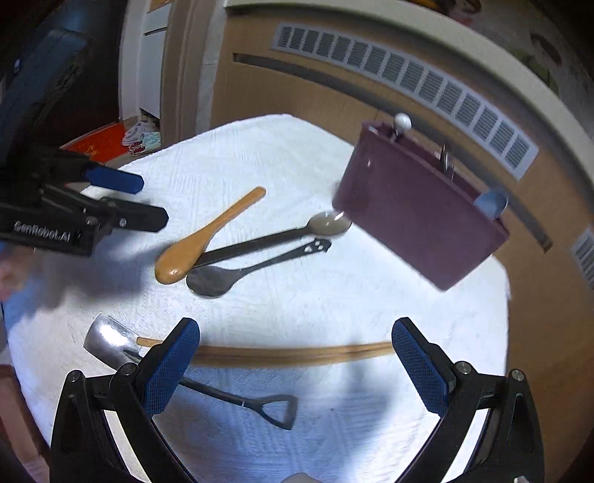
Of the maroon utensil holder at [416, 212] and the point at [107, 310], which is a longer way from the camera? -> the maroon utensil holder at [416, 212]
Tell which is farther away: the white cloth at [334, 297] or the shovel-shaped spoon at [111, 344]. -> the white cloth
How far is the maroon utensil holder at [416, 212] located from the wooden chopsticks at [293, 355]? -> 17.0 cm
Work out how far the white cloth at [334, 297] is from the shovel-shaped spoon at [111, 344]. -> 17.9 cm
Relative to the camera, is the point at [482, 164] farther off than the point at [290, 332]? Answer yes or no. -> yes
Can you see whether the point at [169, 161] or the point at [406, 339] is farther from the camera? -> the point at [169, 161]
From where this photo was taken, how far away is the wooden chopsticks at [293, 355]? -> 14.7 cm
